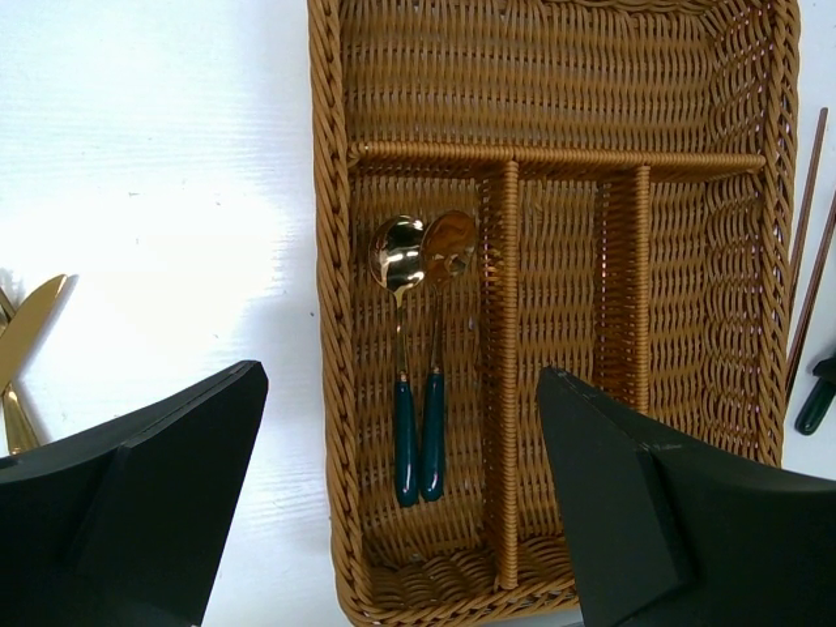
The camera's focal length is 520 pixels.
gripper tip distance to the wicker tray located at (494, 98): 24 centimeters
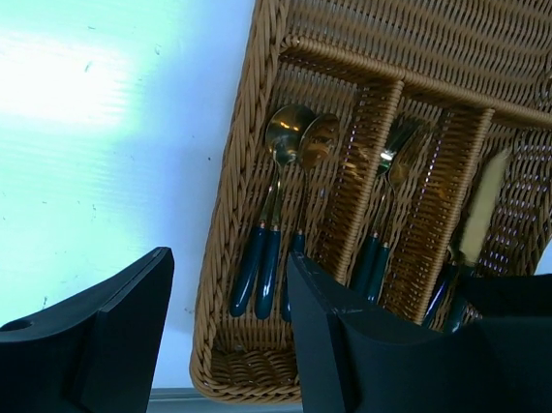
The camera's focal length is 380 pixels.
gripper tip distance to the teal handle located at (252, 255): 17 centimeters
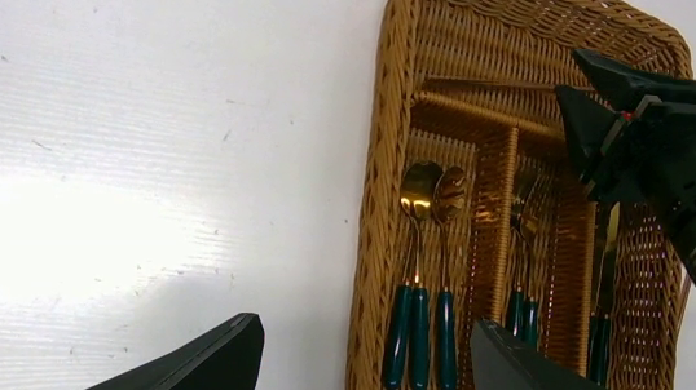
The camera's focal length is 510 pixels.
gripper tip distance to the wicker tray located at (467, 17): 38 centimeters
